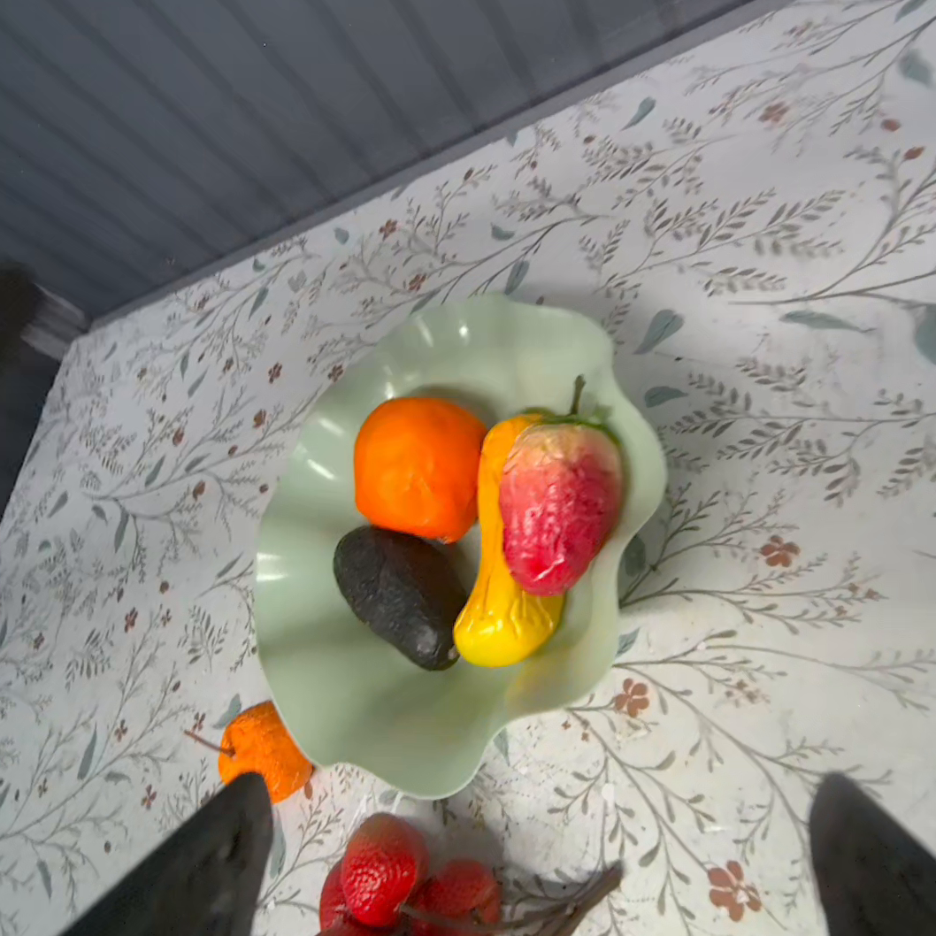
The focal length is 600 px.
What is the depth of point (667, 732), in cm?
25.9
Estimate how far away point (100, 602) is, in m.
0.494
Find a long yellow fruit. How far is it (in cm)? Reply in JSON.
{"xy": [504, 626], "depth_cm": 26.4}
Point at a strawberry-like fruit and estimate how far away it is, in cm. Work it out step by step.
Position in the image: (387, 863)
Endpoints: (346, 848), (412, 891)
Size in the image = √((412 − 346)² + (891 − 848)²) = 79 px
Actual size ≈ 3.2 cm
Distance = focal length × actual size / size in the image = 600 × 3.2 / 79 = 24.3 cm
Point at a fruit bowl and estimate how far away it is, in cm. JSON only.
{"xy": [498, 354], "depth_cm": 32.3}
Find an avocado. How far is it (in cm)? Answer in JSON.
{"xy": [398, 582], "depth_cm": 29.3}
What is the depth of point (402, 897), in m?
0.241
